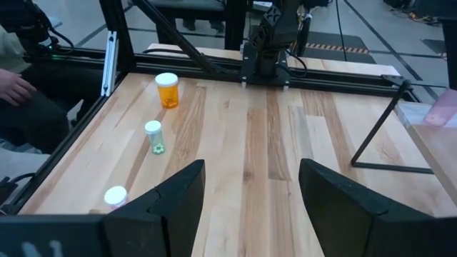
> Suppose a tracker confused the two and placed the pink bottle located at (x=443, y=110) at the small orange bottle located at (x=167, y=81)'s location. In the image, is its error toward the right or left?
Left
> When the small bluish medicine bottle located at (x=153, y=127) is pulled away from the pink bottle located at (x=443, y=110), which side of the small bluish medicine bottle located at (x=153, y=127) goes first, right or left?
Left
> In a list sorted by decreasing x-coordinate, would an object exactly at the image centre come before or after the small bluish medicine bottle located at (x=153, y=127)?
Before
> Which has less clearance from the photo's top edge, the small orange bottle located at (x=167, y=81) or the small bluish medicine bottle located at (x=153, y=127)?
The small orange bottle
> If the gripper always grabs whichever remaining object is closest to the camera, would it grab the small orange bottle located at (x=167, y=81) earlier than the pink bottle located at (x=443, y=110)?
No
